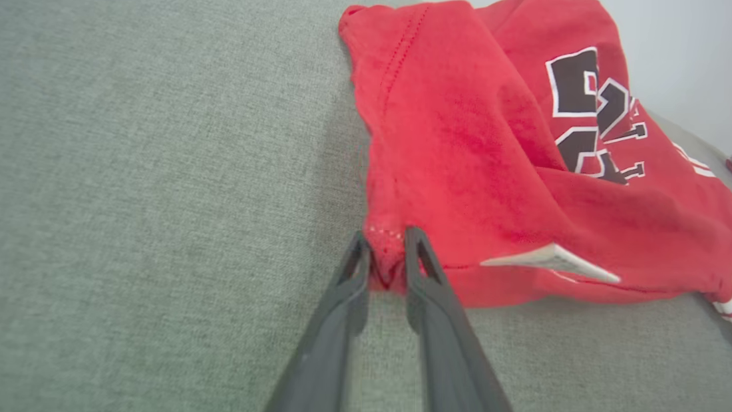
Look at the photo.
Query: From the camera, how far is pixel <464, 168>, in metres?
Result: Somewhere near 0.150 metres.
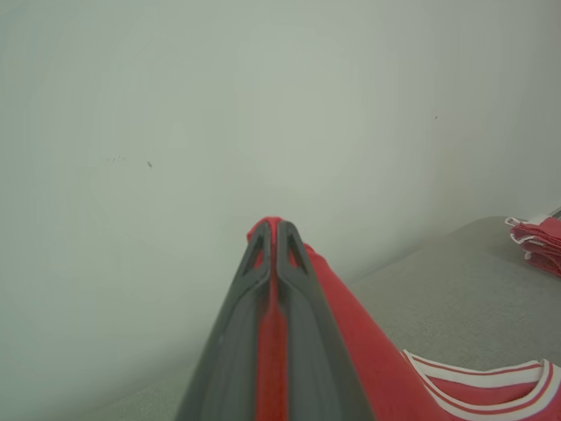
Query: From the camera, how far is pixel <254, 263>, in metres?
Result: Somewhere near 0.088 metres.
